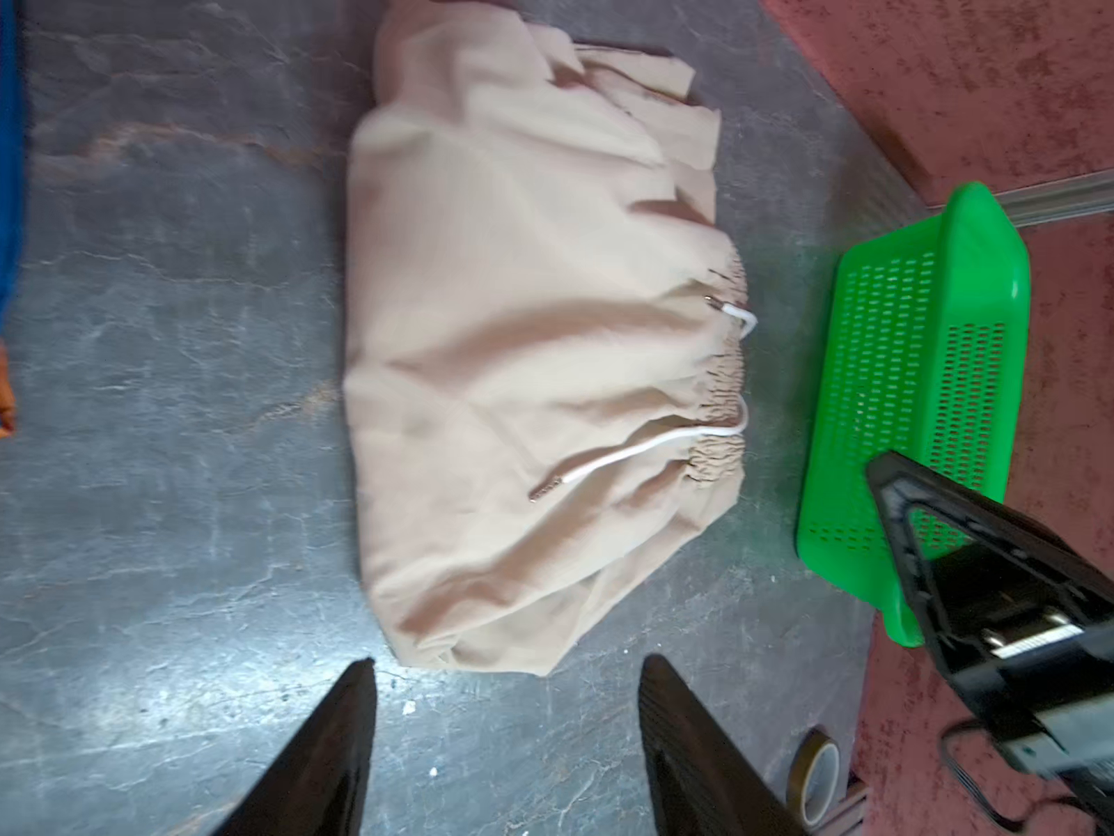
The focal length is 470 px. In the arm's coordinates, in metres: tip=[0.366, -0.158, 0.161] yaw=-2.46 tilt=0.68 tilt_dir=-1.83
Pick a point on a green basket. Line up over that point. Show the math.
Green basket: at (914, 405)
Where the gripper would land: (325, 504)
Gap right in the image ≈ 0.440 m
Gap up in the image ≈ 0.031 m
Image right, in the arm's axes = (cos(yaw), sin(yaw)) = (cos(-2.46), sin(-2.46)) = (-0.777, -0.630)
Image up, in the arm's axes = (-sin(yaw), cos(yaw)) = (0.630, -0.777)
Move = gap right * image right + gap up * image up = 0.440 * (-0.777, -0.630) + 0.031 * (0.630, -0.777) = (-0.322, -0.301) m
New position = tip + move = (0.366, -0.158) + (-0.322, -0.301) = (0.044, -0.459) m
Length of the move = sqrt((-0.322)^2 + (-0.301)^2) = 0.441 m
Lined up to begin with (within 0.02 m)? 0.441 >= 0.02, so no
